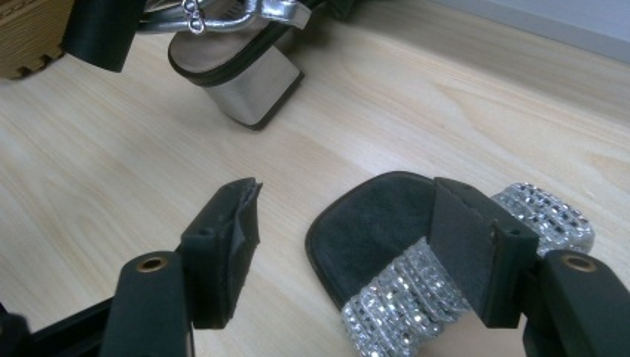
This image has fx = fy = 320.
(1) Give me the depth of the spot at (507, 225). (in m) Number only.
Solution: 0.070
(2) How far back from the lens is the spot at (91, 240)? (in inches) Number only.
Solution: 8.0
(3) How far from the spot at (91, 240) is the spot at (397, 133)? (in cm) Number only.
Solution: 20.2
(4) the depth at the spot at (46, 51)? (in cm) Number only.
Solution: 26.3
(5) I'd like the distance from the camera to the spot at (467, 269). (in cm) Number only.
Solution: 8.0
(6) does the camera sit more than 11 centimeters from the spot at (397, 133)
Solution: Yes.
